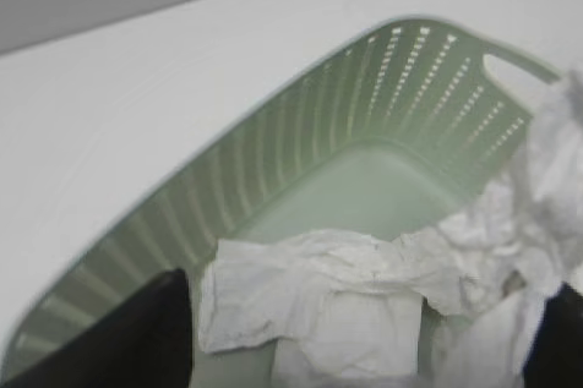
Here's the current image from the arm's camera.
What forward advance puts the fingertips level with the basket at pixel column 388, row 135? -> 173 mm
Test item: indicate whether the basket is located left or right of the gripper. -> right
